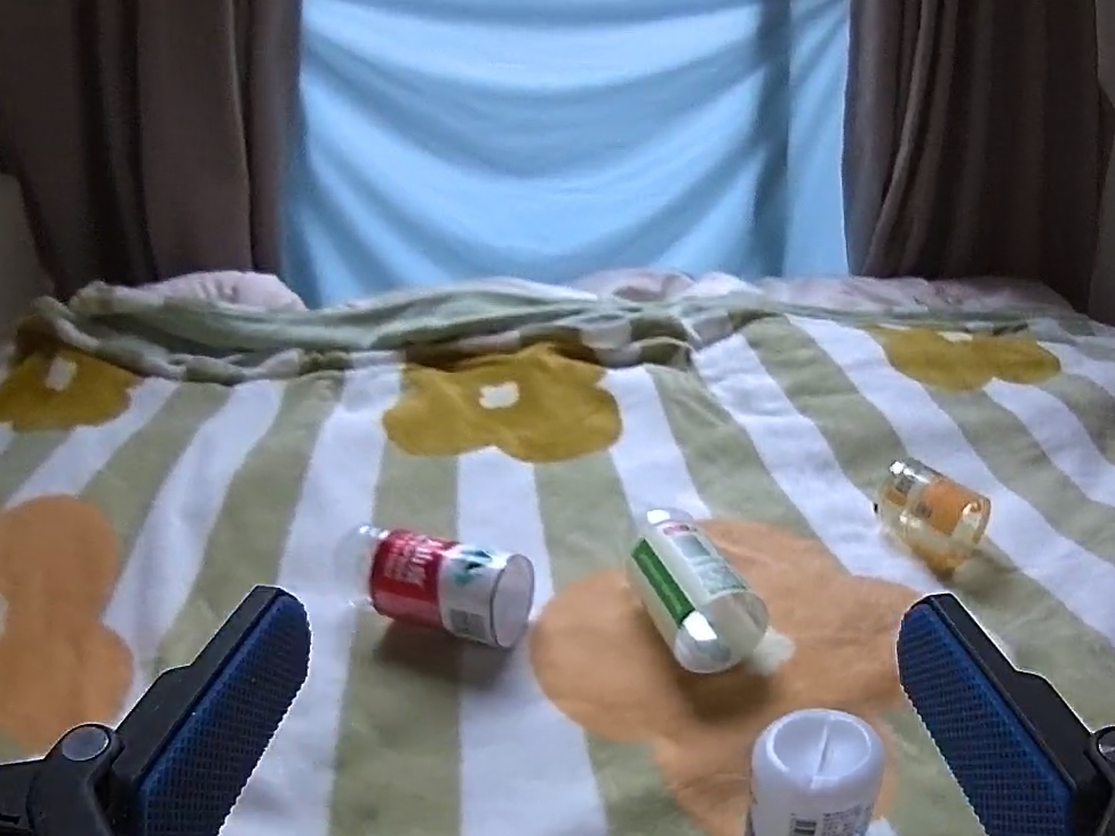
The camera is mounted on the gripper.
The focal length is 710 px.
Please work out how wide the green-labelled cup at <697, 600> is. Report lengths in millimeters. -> 58 mm, roughly.
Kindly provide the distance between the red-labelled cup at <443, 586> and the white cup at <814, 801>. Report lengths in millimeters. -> The distance is about 248 mm.
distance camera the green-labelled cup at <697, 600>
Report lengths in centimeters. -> Estimated at 39 cm.
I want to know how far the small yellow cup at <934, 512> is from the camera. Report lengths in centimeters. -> Somewhere near 48 cm.
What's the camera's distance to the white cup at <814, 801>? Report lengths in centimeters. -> Approximately 25 cm.
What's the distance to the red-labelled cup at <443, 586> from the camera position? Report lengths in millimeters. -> About 405 mm from the camera.
